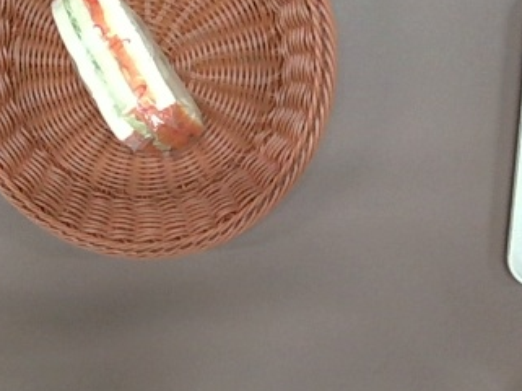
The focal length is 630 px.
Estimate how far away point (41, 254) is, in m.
0.58
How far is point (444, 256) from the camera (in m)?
0.58
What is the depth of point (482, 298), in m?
0.60
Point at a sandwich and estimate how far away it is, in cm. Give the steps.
Position in the image: (147, 108)
Opposite edges: (86, 86), (154, 42)
Size in pixels = sqrt((154 - 86)**2 + (86 - 42)**2) = 81 px
True size ~ 5.6 cm
Distance = focal length * true size / size in pixels = 630 * 5.6 / 81 = 43.6 cm
